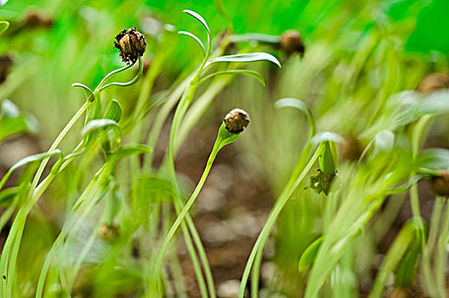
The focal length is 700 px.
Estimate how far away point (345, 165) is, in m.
0.15
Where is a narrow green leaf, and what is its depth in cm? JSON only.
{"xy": [246, 58], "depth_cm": 11.7}
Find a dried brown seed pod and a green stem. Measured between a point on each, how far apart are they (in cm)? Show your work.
Dried brown seed pod: pixel (130, 45), depth ≈ 10.6 cm
Green stem: pixel (184, 209), depth ≈ 11.4 cm
Difference across the image ≈ 2.7 cm
Depth difference = 11.4 - 10.6 = 0.8 cm
Straight-line distance = √(difference across the image² + depth difference²) = √(2.7² + 0.8²) = 2.8 cm
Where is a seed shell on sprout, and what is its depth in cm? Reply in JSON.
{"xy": [236, 121], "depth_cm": 10.9}
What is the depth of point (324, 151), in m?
0.11
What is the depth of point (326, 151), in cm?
11.2
